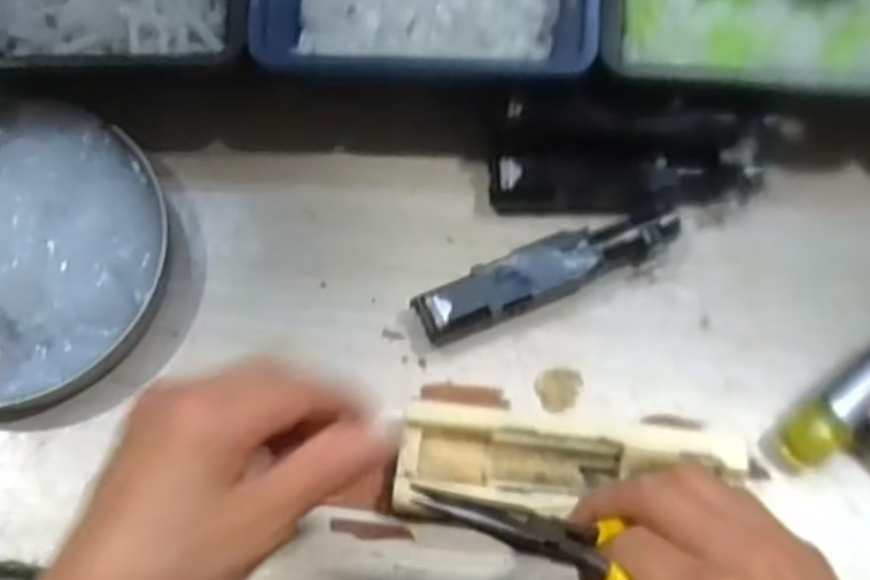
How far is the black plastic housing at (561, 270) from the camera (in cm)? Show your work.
Edge pixels: (419, 324), (678, 214)
Real size ≈ 12.3 cm
Apparent size = √((678 − 419)² + (324 − 214)²) = 281 px
Focal length ≈ 890 px
Depth = focal length × real size / apparent size = 890 × 12.3 / 281 = 39.0 cm
